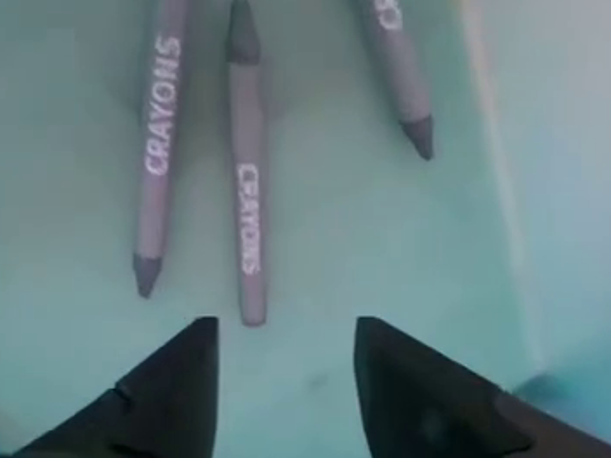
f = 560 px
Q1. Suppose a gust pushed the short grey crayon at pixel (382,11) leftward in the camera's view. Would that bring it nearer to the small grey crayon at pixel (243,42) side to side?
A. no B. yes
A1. B.

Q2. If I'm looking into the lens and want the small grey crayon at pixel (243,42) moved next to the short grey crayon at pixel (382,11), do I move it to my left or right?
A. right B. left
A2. B.

